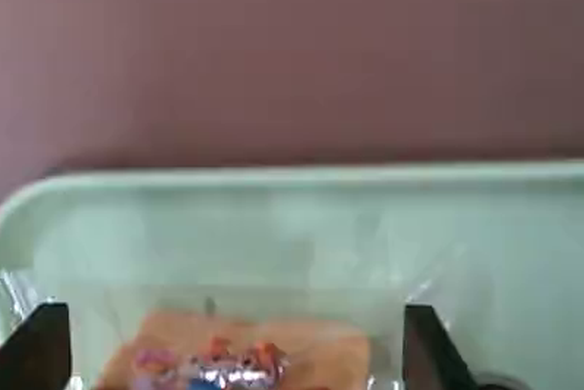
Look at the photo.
Q1. Measuring x from the photo's centre, increasing to the left, is the green tray at column 581, row 280's horizontal error positive or negative?
A1. negative

Q2. Compared with the spot now at the image centre, does the green tray at column 581, row 280 slip out of the picture later or earlier when the camera turns right?
A2. later

